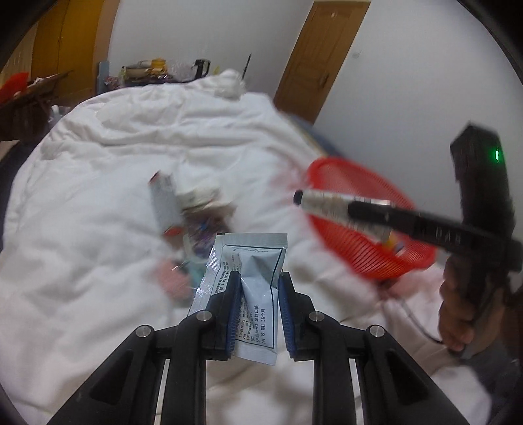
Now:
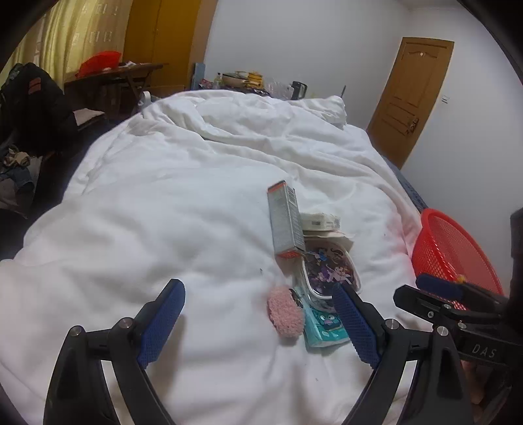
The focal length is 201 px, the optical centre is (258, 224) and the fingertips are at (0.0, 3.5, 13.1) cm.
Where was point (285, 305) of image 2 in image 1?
[170, 273]
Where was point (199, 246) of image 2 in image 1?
[98, 245]
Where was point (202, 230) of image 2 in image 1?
[99, 233]
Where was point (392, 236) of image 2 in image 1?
[276, 191]
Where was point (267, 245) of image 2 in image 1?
[152, 229]
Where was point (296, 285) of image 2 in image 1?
[185, 255]
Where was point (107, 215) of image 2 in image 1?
[36, 244]
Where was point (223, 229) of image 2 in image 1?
[113, 227]
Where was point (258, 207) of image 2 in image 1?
[142, 199]
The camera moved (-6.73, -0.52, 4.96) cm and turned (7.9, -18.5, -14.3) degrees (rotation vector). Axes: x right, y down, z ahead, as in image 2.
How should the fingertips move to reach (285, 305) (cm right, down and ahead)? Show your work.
Match in image 1: (170, 273)
Lens distortion: too large to triangulate
Depth by eye ≈ 16.8 cm
Right of the camera ≈ 2.4 cm
Down from the camera ≈ 7.1 cm
From the fingertips = (right, down, depth) - fingertips = (2.4, 7.1, 16.8) - (0.0, 3.5, 13.1) = (2.4, 3.6, 3.7) cm
If I closed now, would that point be between the fingertips? no
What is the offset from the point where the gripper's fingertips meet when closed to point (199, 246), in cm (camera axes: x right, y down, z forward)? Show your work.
Match in image 1: (98, 245)
Lens distortion: too large to triangulate
Depth by eye ≈ 16.4 cm
Right of the camera ≈ -5.0 cm
Down from the camera ≈ 1.8 cm
From the fingertips = (right, down, depth) - fingertips = (-5.0, 1.8, 16.4) - (0.0, 3.5, 13.1) = (-5.0, -1.7, 3.3) cm
If I closed now, would that point be between the fingertips? no
